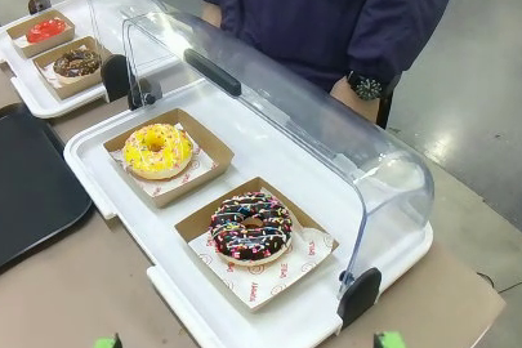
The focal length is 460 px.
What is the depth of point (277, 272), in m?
0.506
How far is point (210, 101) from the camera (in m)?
0.741
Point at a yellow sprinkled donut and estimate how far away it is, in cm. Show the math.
Pixel: (159, 147)
Edge pixels: (123, 151), (191, 151)
Size in the image = 191 − 123 = 68 px
Physical size ≈ 9.5 cm
Depth = focal length × physical size / size in the image = 460 × 9.5 / 68 = 64.3 cm
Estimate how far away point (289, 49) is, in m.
0.744
